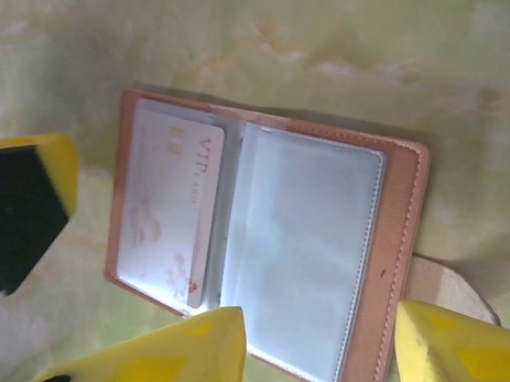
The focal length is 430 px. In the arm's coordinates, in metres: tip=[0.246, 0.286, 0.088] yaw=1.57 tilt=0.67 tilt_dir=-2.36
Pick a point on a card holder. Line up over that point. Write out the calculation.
Card holder: at (397, 254)
Spot straight below the gripper: (417, 256)
Offset right in the picture ~ -0.008 m
Offset up in the picture ~ 0.000 m
Picture right, in the arm's axes = (cos(yaw), sin(yaw)) = (cos(1.57), sin(1.57)) = (0.001, 1.000)
Picture up, in the arm's axes = (-sin(yaw), cos(yaw)) = (-1.000, 0.001)
Move = offset right * picture right + offset up * picture up = -0.008 * (0.001, 1.000) + 0.000 * (-1.000, 0.001) = (0.000, -0.008) m
New position = tip + move = (0.246, 0.286) + (0.000, -0.008) = (0.246, 0.278) m
Length of the move = sqrt(0.000**2 + (-0.008)**2) = 0.008 m
Lined up to begin with (within 0.02 m)? 0.008 < 0.02, so yes
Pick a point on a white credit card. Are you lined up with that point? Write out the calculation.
White credit card: at (172, 210)
Spot straight below the gripper: (417, 256)
Offset right in the picture ~ -0.122 m
Offset up in the picture ~ 0.014 m
Picture right, in the arm's axes = (cos(yaw), sin(yaw)) = (cos(1.57), sin(1.57)) = (0.001, 1.000)
Picture up, in the arm's axes = (-sin(yaw), cos(yaw)) = (-1.000, 0.001)
Move = offset right * picture right + offset up * picture up = -0.122 * (0.001, 1.000) + 0.014 * (-1.000, 0.001) = (-0.014, -0.122) m
New position = tip + move = (0.246, 0.286) + (-0.014, -0.122) = (0.232, 0.164) m
Length of the move = sqrt((-0.014)**2 + (-0.122)**2) = 0.123 m
Lined up (within 0.02 m)? 0.123 >= 0.02, so no
